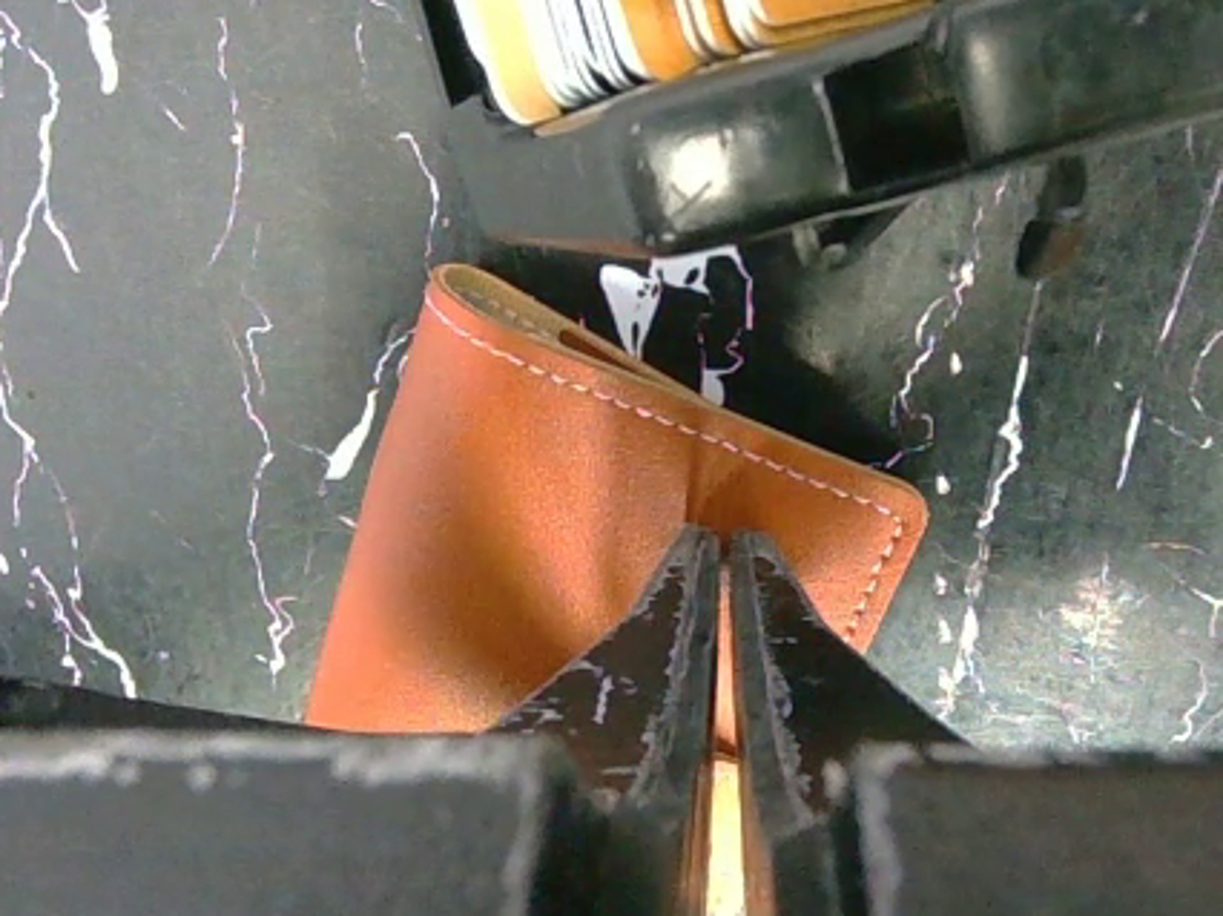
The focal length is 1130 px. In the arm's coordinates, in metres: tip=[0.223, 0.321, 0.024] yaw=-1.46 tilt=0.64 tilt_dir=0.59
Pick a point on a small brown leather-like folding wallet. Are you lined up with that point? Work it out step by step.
Small brown leather-like folding wallet: at (541, 466)
Going straight down, the gripper lands at: (727, 566)
Error right in the image: about -0.025 m
Error up in the image: about 0.012 m
Image right, in the arm's axes = (cos(yaw), sin(yaw)) = (cos(-1.46), sin(-1.46)) = (0.111, -0.994)
Image up, in the arm's axes = (-sin(yaw), cos(yaw)) = (0.994, 0.111)
Move = error right * image right + error up * image up = -0.025 * (0.111, -0.994) + 0.012 * (0.994, 0.111) = (0.009, 0.026) m
New position = tip + move = (0.223, 0.321) + (0.009, 0.026) = (0.232, 0.347) m
Distance to move = sqrt(0.009^2 + 0.026^2) = 0.028 m
Lined up (within 0.02 m)? 0.028 >= 0.02, so no
